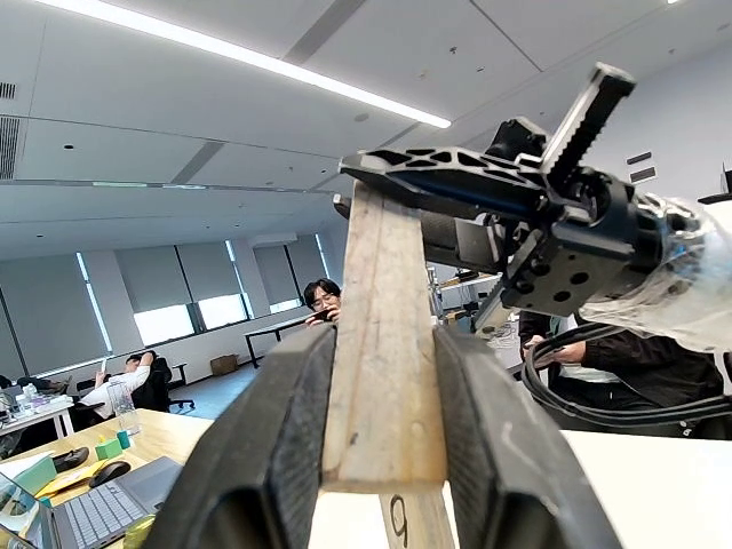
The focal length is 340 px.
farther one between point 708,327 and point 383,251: point 708,327
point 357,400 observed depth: 8.1 cm
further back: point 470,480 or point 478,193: point 478,193
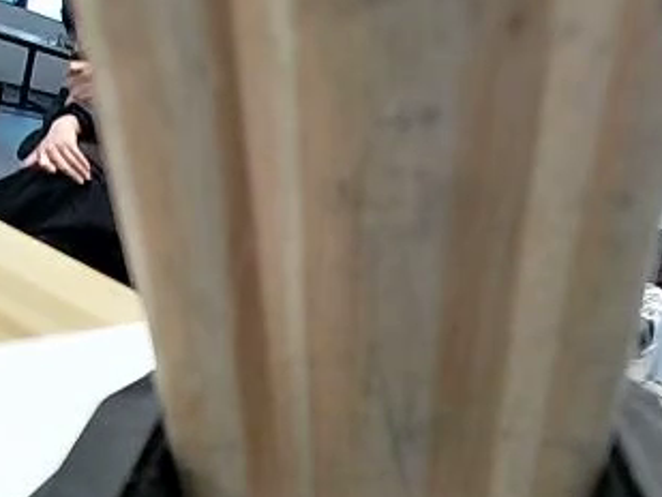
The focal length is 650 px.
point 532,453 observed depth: 5.9 cm
